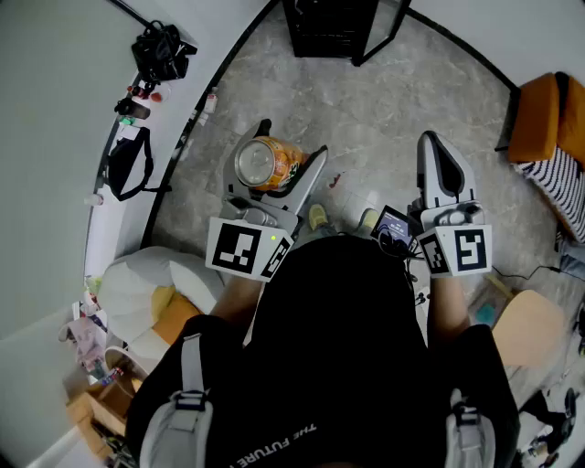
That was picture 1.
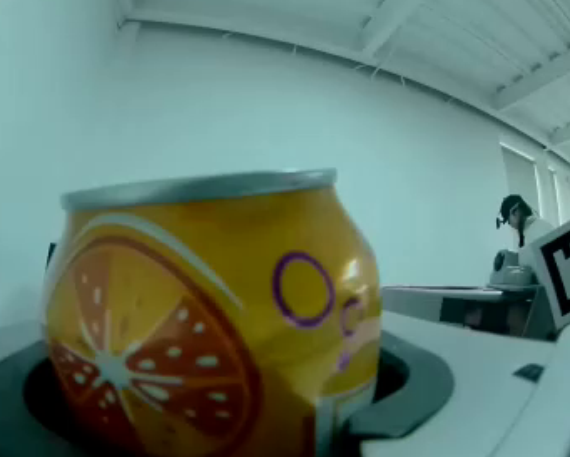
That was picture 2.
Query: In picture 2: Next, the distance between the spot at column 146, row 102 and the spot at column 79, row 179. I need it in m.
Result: 0.69
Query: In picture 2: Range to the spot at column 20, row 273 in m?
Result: 0.81
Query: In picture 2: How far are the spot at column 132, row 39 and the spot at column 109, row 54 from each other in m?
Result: 0.22
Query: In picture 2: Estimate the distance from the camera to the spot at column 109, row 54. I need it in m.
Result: 1.22
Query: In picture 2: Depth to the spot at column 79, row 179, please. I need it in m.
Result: 1.22
